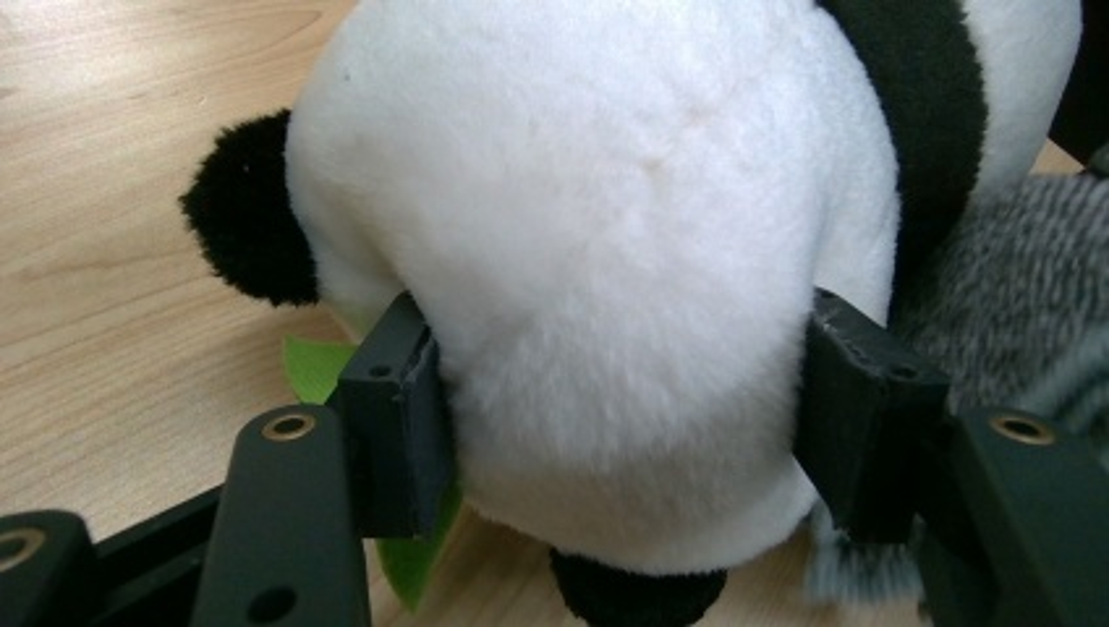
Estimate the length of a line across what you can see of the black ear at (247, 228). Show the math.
True size ≈ 3.5 cm
Edges: (230, 130), (259, 297)
Size in the image = √((259 - 230)² + (297 - 130)²) = 169 px
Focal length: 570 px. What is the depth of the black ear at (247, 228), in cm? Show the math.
Depth = focal length · true size / size in the image = 570 · 3.5 / 169 = 11.8 cm
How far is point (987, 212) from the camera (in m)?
0.129
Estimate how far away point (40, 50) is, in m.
0.164
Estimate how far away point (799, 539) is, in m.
0.169
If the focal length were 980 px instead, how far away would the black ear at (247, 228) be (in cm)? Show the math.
Depth = focal length · true size / size in the image = 980 · 3.5 / 169 = 20.3 cm
